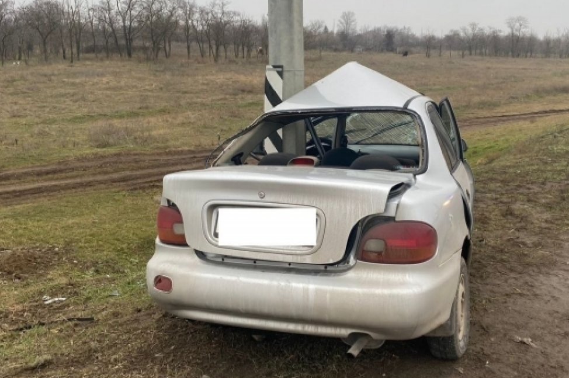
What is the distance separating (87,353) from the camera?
3.28 metres

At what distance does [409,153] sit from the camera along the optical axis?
5338mm

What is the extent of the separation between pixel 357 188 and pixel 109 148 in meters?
13.9

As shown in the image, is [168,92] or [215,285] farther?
[168,92]

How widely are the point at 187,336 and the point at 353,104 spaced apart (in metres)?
1.84

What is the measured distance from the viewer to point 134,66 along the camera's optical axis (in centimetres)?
4847

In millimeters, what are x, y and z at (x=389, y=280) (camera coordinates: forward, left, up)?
(2610, -482, -419)

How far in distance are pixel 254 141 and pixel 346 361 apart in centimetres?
180

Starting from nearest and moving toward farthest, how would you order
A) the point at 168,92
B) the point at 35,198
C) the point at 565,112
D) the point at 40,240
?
the point at 40,240 → the point at 35,198 → the point at 565,112 → the point at 168,92

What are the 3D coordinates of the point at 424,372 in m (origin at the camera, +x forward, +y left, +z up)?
(3.10, -0.76, -1.00)

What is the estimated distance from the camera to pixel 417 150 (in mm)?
5241

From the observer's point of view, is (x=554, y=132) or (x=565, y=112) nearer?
(x=554, y=132)

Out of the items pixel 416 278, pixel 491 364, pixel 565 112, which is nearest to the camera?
pixel 416 278

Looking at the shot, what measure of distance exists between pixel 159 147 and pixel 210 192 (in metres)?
13.4

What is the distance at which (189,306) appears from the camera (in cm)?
287

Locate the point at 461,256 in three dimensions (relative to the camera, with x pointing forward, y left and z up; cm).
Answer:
(327, -101, -39)

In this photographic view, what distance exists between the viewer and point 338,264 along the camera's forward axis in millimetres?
2676

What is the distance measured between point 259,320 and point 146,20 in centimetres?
6760

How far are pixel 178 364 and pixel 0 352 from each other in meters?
1.11

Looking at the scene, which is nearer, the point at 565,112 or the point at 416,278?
the point at 416,278

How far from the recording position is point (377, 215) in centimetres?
265

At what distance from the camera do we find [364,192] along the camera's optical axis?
2608 millimetres

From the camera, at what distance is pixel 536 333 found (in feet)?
12.1
